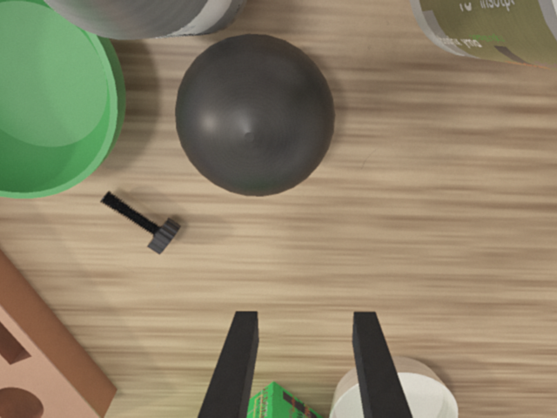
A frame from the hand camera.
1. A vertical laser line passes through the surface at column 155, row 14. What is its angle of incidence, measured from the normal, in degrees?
71°.
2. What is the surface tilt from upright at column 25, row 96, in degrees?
90°.
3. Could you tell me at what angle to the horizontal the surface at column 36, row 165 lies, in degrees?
55°.
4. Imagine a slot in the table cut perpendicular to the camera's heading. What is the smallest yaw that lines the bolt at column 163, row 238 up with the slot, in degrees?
39°.
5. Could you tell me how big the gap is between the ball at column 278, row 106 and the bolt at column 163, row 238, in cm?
4.7 cm.
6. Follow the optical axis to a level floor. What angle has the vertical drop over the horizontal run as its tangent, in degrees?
67°.
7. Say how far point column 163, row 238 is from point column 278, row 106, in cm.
10.7 cm.
